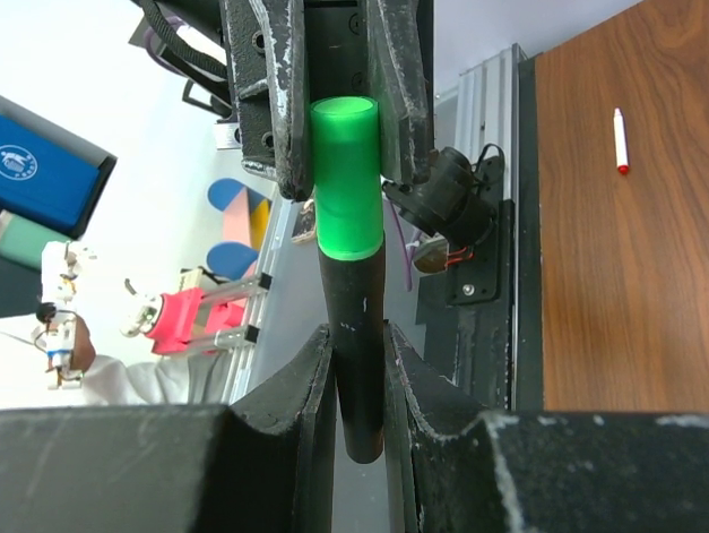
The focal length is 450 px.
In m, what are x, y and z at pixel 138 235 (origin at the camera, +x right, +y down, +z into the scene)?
(-1.083, -0.153, 2.247)

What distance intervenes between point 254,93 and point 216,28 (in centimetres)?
10.3

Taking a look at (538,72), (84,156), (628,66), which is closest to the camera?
(628,66)

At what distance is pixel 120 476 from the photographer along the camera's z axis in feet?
0.102

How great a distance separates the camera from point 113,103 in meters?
2.228

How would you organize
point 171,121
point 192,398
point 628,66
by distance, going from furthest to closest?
point 171,121, point 192,398, point 628,66

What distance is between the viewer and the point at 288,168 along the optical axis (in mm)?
83

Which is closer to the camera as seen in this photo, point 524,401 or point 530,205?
point 524,401

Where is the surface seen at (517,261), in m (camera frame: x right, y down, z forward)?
(0.187, -0.005, 0.505)

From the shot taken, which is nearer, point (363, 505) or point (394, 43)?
point (394, 43)

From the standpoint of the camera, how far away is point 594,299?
42.0 cm

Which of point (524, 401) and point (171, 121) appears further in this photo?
point (171, 121)

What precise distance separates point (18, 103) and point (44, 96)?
10.8cm

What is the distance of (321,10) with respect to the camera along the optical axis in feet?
0.335

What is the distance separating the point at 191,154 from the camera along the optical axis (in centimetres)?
245.1

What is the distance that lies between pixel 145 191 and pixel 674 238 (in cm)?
235.3

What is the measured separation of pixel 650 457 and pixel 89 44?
2.757 meters

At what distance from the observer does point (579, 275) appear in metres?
0.441

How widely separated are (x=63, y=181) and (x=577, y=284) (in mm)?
2289

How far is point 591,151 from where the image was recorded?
0.486m

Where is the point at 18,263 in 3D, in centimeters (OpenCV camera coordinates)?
(-142.2, -1.4, 189.5)

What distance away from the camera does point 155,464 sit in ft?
0.103

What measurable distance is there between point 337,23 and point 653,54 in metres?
0.531
